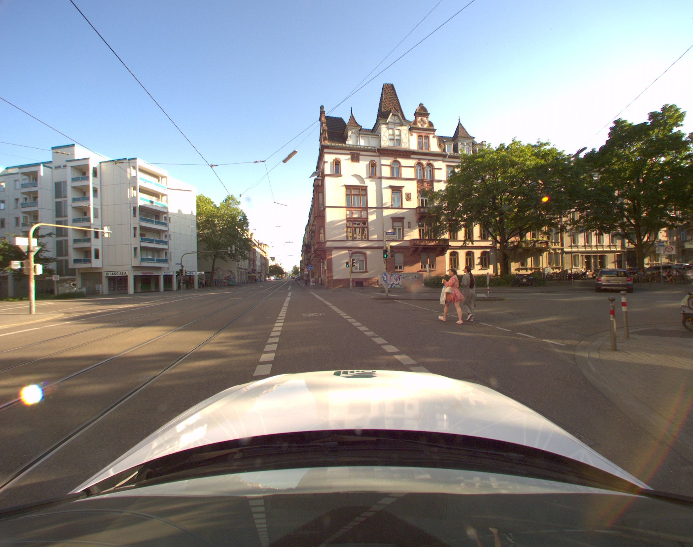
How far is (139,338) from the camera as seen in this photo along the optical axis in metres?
7.02

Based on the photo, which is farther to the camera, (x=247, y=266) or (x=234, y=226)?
(x=247, y=266)

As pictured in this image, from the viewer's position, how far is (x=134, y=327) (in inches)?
350

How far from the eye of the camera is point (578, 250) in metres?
38.8

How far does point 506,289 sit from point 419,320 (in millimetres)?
16591

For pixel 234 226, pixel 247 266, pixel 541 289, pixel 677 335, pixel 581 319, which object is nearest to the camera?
pixel 677 335

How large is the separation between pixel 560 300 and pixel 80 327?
2031cm

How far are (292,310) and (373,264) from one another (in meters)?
21.4

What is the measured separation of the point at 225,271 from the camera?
2418 inches

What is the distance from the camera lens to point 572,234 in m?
38.8

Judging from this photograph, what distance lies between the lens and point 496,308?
10.8 metres

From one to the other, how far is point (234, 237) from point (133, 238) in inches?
811

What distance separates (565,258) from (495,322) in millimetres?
41124

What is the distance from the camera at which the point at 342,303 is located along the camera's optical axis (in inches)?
547

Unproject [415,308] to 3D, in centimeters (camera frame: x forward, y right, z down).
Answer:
(1141, 284, 157)

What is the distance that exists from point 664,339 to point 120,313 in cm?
2017

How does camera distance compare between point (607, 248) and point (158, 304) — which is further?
point (607, 248)

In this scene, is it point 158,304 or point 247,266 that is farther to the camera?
point 247,266

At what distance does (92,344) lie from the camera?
646 centimetres

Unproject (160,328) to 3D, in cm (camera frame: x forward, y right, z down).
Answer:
(827, -609, 180)

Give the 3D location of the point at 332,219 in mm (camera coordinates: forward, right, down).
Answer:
(31078, -2263, -6149)

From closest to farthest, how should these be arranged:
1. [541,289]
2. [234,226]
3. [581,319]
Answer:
1. [581,319]
2. [541,289]
3. [234,226]

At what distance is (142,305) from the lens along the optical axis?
17.0m
